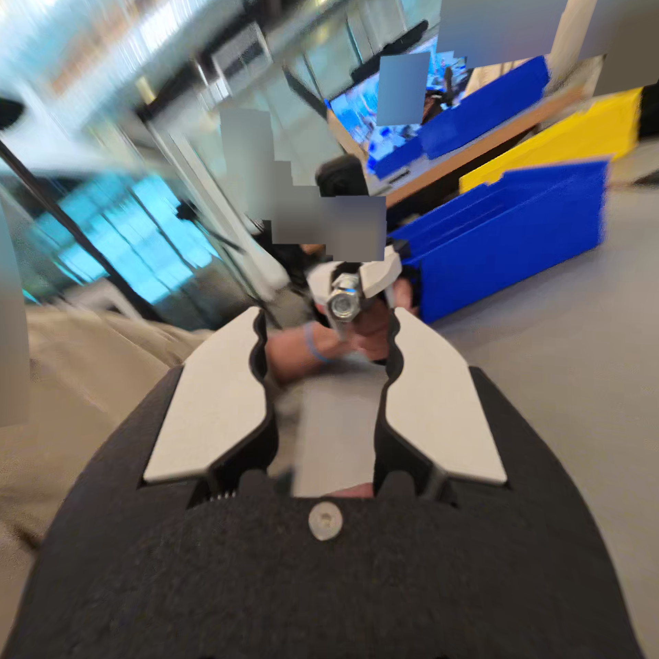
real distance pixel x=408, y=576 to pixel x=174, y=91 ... 18.1 ft
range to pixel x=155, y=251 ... 15.0 ft
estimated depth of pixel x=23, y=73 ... 7.0 ft
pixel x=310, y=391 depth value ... 1.4 ft
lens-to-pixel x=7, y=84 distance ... 7.1 ft
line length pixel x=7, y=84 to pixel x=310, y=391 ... 11.9 ft
